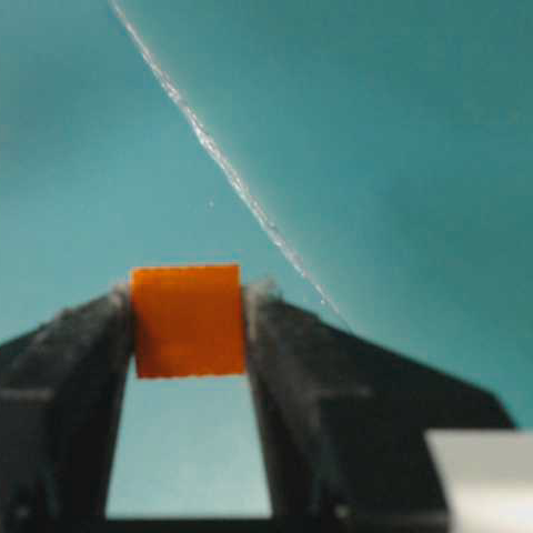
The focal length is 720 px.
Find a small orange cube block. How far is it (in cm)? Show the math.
Position in the image: (187, 320)
Edge pixels: (185, 265), (189, 376)
Apparent size = √((189 − 185)² + (376 − 265)²) = 111 px
True size ≈ 2.4 cm
Distance = focal length × true size ÷ apparent size = 720 × 2.4 ÷ 111 = 15.6 cm
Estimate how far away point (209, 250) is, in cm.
33.4
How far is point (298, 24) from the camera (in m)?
0.322
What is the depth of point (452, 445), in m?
0.082
